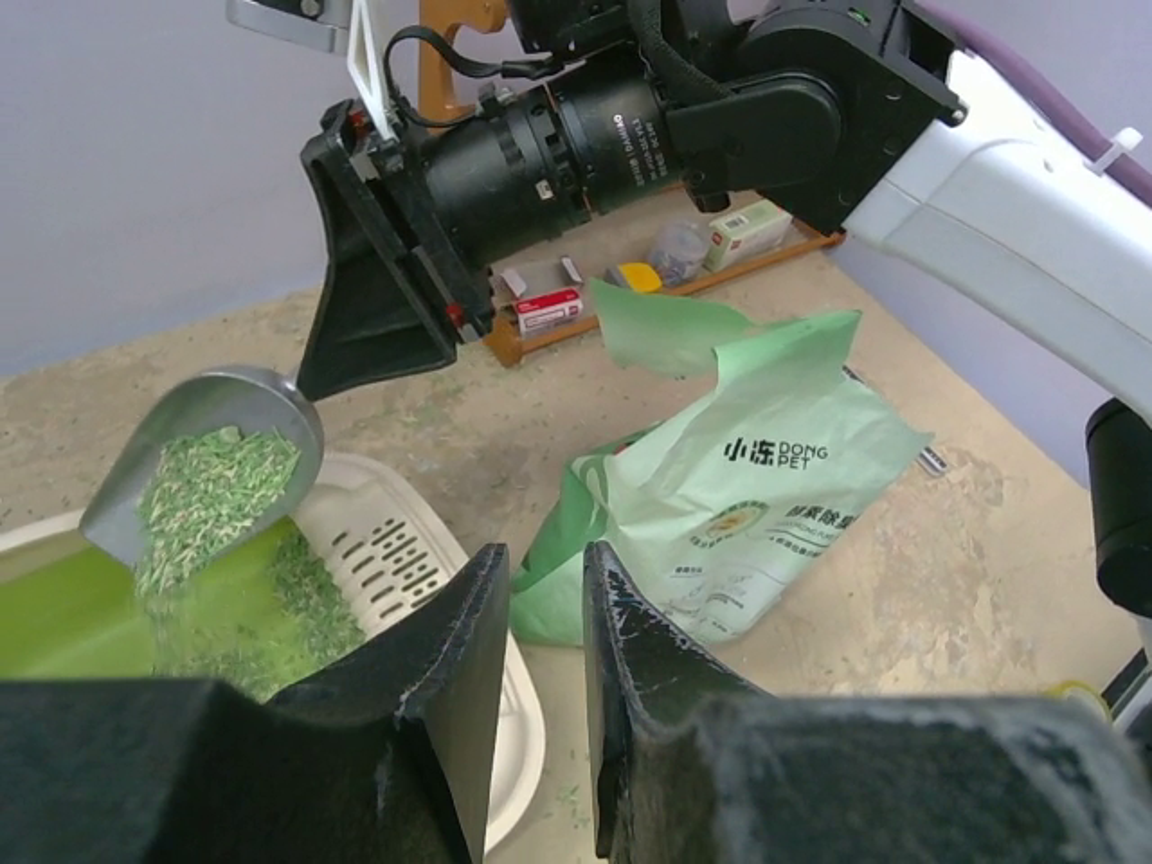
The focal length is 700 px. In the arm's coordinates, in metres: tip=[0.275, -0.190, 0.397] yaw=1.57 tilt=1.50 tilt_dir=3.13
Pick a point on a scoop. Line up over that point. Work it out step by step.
Scoop: at (245, 396)
Going straight down, the gripper lands at: (469, 841)
Error right in the picture ~ -0.130 m
Error up in the picture ~ 0.147 m
Picture right, in the arm's axes = (cos(yaw), sin(yaw)) = (cos(1.57), sin(1.57)) = (0.001, 1.000)
Picture up, in the arm's axes = (-sin(yaw), cos(yaw)) = (-1.000, 0.001)
Move = error right * picture right + error up * picture up = -0.130 * (0.001, 1.000) + 0.147 * (-1.000, 0.001) = (-0.147, -0.130) m
New position = tip + move = (0.275, -0.190) + (-0.147, -0.130) = (0.128, -0.320) m
Length of the move = sqrt((-0.147)**2 + (-0.130)**2) = 0.196 m
Lined up already (within 0.02 m)? 0.196 >= 0.02, so no
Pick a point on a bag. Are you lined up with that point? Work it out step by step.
Bag: at (717, 503)
Going straight down, the gripper lands at: (469, 841)
Error right in the picture ~ 0.110 m
Error up in the picture ~ 0.132 m
Picture right, in the arm's axes = (cos(yaw), sin(yaw)) = (cos(1.57), sin(1.57)) = (0.001, 1.000)
Picture up, in the arm's axes = (-sin(yaw), cos(yaw)) = (-1.000, 0.001)
Move = error right * picture right + error up * picture up = 0.110 * (0.001, 1.000) + 0.132 * (-1.000, 0.001) = (-0.132, 0.110) m
New position = tip + move = (0.275, -0.190) + (-0.132, 0.110) = (0.143, -0.080) m
Length of the move = sqrt((-0.132)**2 + 0.110**2) = 0.172 m
Lined up (within 0.02 m)? 0.172 >= 0.02, so no
